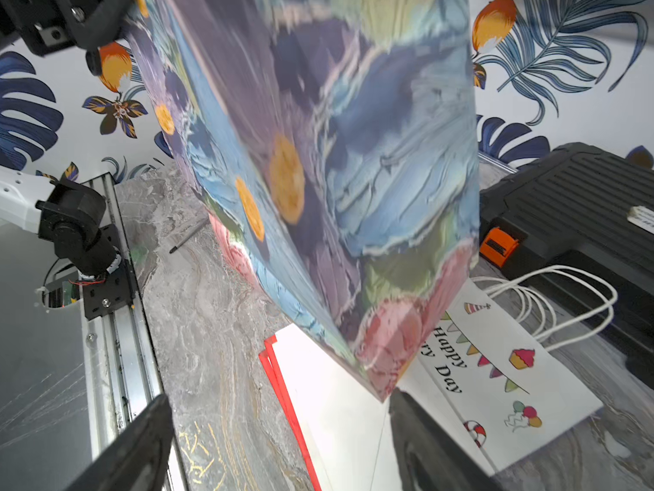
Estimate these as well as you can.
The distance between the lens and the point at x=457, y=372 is 36 cm.
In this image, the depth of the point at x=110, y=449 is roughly 6 cm.
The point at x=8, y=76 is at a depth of 46 cm.
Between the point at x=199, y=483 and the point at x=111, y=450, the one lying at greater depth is the point at x=199, y=483.
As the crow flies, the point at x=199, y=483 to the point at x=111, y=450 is 31 cm.
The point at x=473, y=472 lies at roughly 7 cm from the camera.
